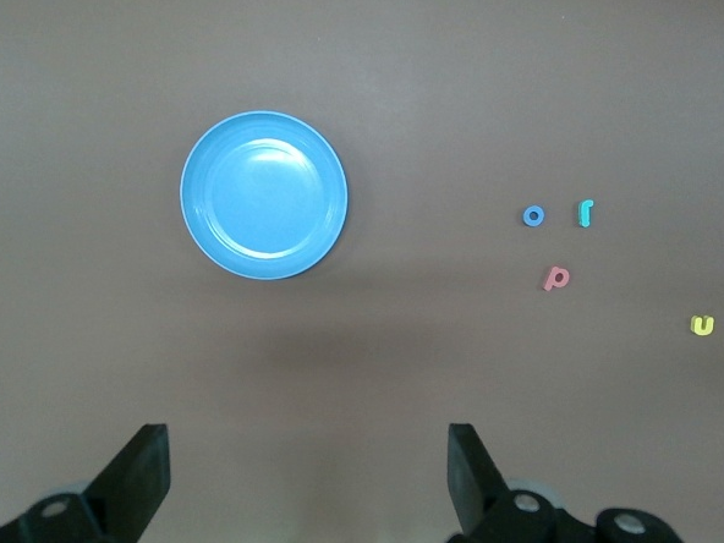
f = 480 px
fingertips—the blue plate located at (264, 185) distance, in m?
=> about 0.442 m
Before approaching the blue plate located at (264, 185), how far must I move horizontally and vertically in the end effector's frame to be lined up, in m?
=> left 0.081 m / up 0.110 m
